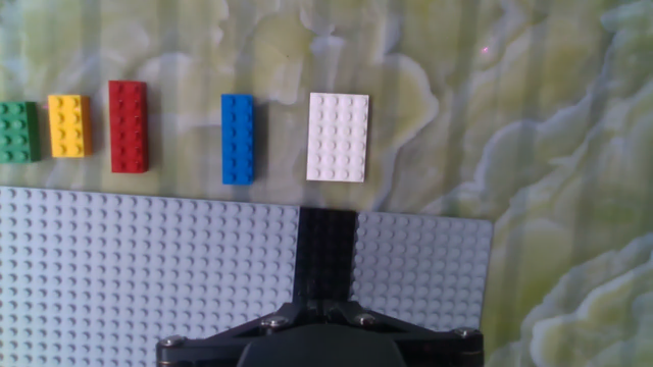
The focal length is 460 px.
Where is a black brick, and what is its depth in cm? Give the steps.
Position in the image: (327, 250)
Edges: (295, 256), (353, 260)
Span in pixels = sqrt((353 - 295)**2 + (260 - 256)**2) = 58 px
Real span ~ 3.3 cm
Distance from the camera = focal length * real span / span in pixels = 460 * 3.3 / 58 = 26.2 cm
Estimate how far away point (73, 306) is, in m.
0.261
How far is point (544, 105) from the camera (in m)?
0.261
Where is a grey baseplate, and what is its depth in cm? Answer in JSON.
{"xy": [134, 266], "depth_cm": 26.0}
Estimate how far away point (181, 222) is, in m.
0.257
